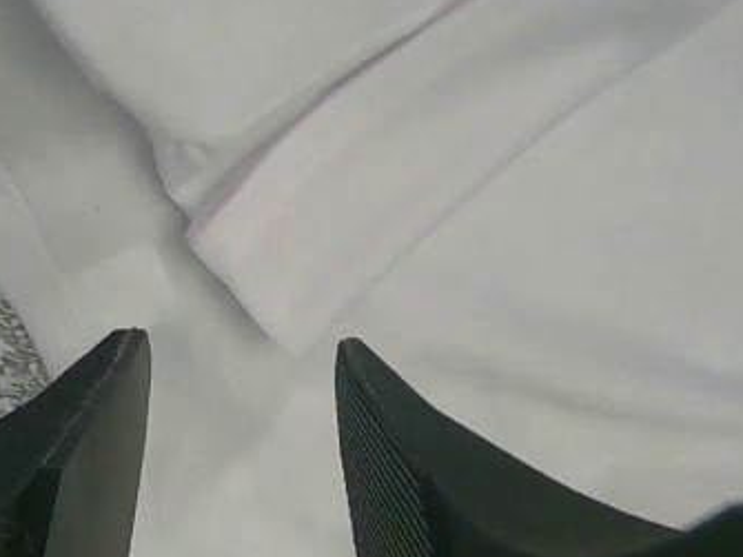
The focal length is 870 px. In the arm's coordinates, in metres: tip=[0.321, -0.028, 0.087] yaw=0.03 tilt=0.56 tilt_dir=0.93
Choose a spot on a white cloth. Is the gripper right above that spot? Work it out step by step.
White cloth: pixel (675, 276)
Where the gripper would land: (127, 196)
Gap right in the image: about 0.186 m
Gap up in the image: about -0.056 m
Image right, in the arm's axes = (cos(yaw), sin(yaw)) = (cos(0.03), sin(0.03)) = (1.000, 0.030)
Image up, in the arm's axes = (-sin(yaw), cos(yaw)) = (-0.030, 1.000)
Move = gap right * image right + gap up * image up = 0.186 * (1.000, 0.030) + (-0.056) * (-0.030, 1.000) = (0.188, -0.050) m
New position = tip + move = (0.321, -0.028) + (0.188, -0.050) = (0.509, -0.078) m
Distance to move = sqrt(0.188^2 + (-0.050)^2) = 0.195 m
Lined up (within 0.02 m)? 0.195 >= 0.02, so no
